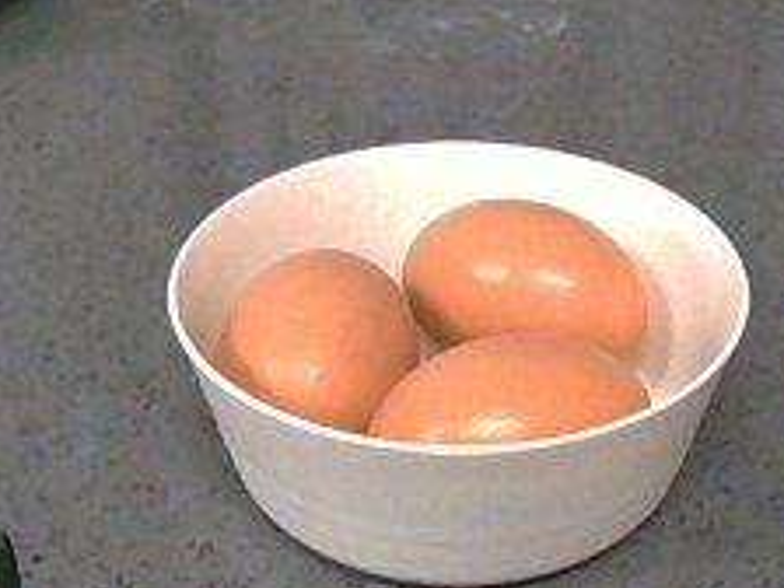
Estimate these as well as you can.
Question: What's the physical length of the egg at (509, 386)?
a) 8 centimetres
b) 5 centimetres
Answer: b

